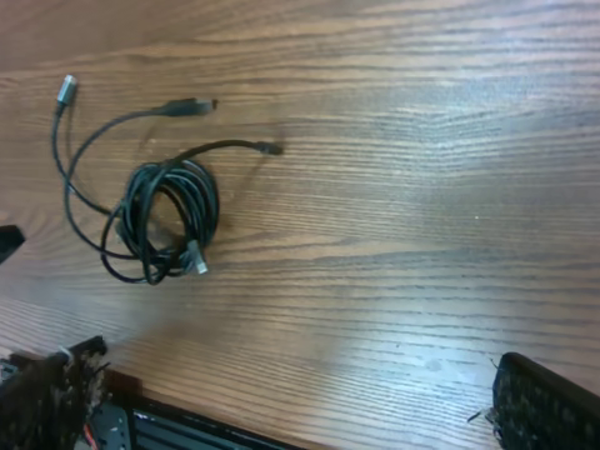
Robot, how far forward along the gripper's axis is the small plug near (70, 81) from your fingertips?
Around 35.3 centimetres.
To center the small plug near (70, 81) on the gripper's axis, what sideways and vertical motion is required?
23.2 centimetres left, 3.2 centimetres up.
